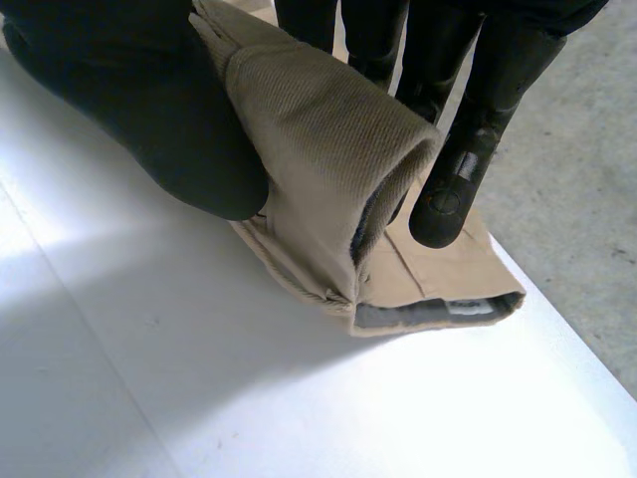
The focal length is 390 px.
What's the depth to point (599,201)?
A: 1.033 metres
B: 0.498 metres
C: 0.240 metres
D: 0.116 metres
B
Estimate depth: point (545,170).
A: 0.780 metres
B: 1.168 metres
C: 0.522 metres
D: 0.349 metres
C
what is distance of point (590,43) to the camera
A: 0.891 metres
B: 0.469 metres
B
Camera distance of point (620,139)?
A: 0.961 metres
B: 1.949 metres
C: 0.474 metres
C
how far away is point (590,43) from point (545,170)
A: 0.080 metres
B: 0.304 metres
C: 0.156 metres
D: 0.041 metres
C
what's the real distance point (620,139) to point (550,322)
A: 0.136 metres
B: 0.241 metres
B
